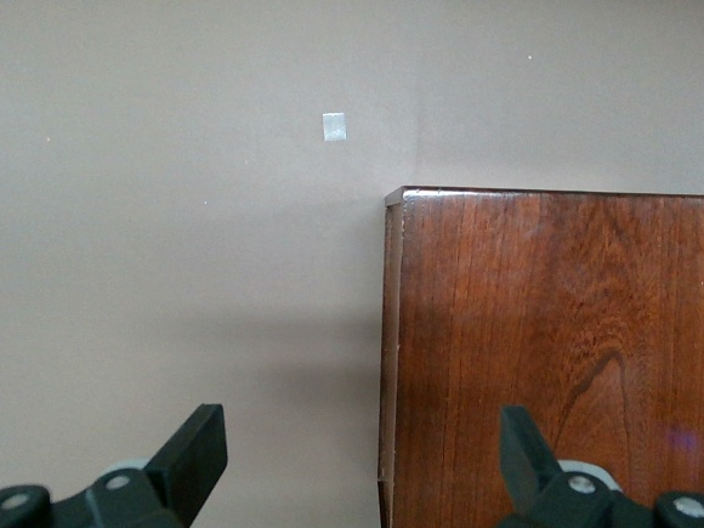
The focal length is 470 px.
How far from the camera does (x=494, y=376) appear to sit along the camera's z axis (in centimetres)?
33.6

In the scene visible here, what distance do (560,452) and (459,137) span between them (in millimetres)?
339

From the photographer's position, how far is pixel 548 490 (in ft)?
0.340

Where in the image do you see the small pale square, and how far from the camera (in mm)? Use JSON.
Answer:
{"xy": [334, 129], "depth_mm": 527}

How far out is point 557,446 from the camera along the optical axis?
34.1cm

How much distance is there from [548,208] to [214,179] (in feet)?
1.189

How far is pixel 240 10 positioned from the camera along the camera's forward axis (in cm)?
51.6

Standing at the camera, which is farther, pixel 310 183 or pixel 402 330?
pixel 310 183

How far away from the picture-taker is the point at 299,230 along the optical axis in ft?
1.762

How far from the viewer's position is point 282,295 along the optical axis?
54.4 centimetres

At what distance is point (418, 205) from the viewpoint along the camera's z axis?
0.323m

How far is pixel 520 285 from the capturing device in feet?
1.081

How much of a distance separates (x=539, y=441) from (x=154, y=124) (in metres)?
0.526

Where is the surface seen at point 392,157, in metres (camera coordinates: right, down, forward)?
(0.046, -0.120, 0.529)

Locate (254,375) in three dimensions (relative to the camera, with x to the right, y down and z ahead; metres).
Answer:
(-0.114, 0.131, 0.553)

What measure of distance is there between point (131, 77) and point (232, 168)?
147mm

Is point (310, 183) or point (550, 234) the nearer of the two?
point (550, 234)
